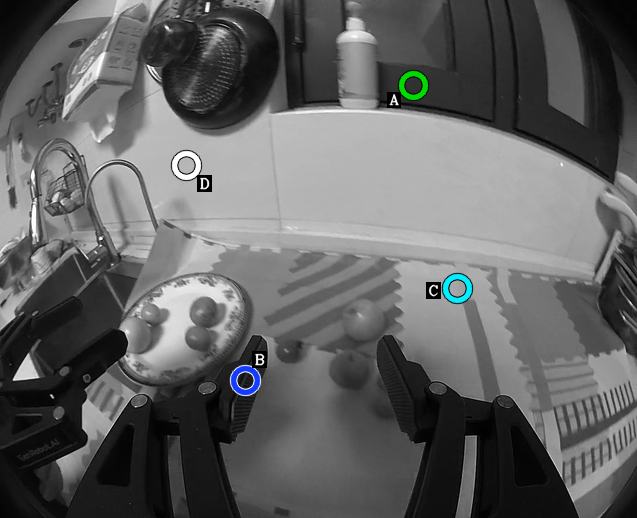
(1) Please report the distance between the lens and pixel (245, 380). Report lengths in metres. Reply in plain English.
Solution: Somewhere near 0.081 m.
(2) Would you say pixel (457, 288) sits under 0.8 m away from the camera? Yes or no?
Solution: Yes
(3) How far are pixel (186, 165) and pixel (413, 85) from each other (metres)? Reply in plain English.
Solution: Around 0.436 m, point to point.
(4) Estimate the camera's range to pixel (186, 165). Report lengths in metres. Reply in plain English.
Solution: The camera is 0.393 m from pixel (186, 165).
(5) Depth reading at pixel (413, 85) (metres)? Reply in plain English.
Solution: The depth is 0.292 m.
